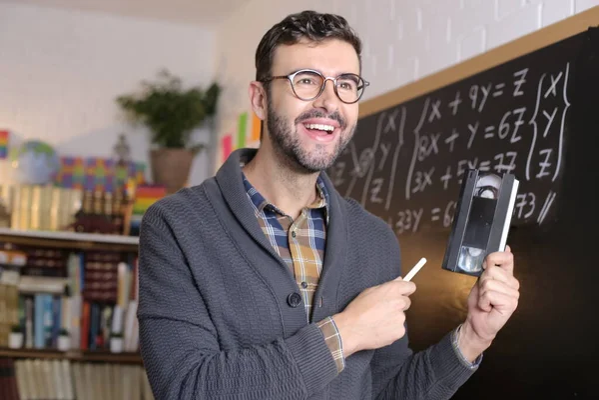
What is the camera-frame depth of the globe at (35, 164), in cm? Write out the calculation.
Edges: (37, 139), (37, 184)
Real size across the view ~ 25.8 cm
Apparent size = 184 - 139 = 45 px
Focal length ~ 790 px
Depth = focal length * real size / apparent size = 790 * 25.8 / 45 = 452.9 cm
